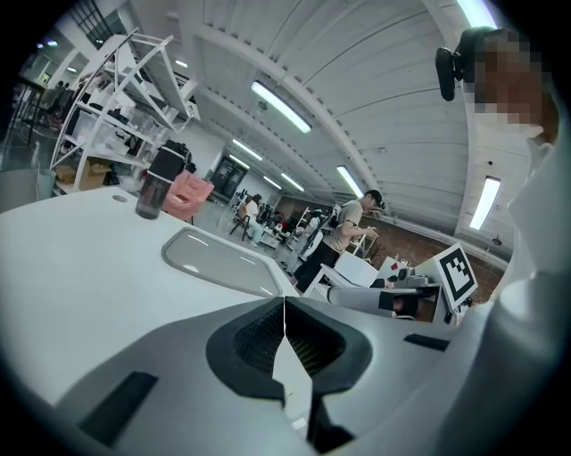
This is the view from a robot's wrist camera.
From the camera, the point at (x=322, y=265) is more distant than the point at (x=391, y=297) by 4.4 feet.
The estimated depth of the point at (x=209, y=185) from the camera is 7.2 feet.
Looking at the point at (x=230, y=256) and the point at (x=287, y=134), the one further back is the point at (x=287, y=134).
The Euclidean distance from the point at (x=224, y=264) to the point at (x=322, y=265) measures 4.1 feet.
